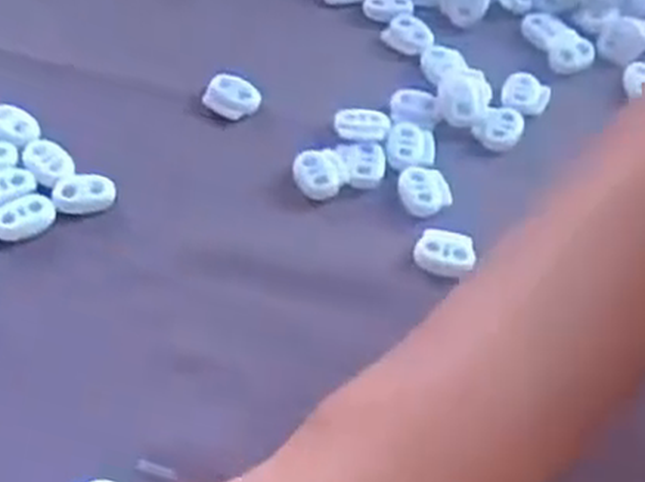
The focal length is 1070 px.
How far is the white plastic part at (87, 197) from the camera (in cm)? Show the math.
Edges: (50, 194), (116, 194)
True span: about 2.4 cm
Span in pixels = 116 - 50 = 66 px
Depth = focal length * true span / span in pixels = 1070 * 2.4 / 66 = 38.9 cm
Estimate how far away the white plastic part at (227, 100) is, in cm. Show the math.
Edges: (207, 83), (257, 111)
True span: about 2.3 cm
Span in pixels = sqrt((257 - 207)^2 + (111 - 83)^2) = 57 px
Depth = focal length * true span / span in pixels = 1070 * 2.3 / 57 = 43.2 cm
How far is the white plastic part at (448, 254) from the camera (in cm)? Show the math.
Edges: (412, 255), (476, 255)
True span: about 2.4 cm
Span in pixels = 476 - 412 = 64 px
Depth = focal length * true span / span in pixels = 1070 * 2.4 / 64 = 40.1 cm
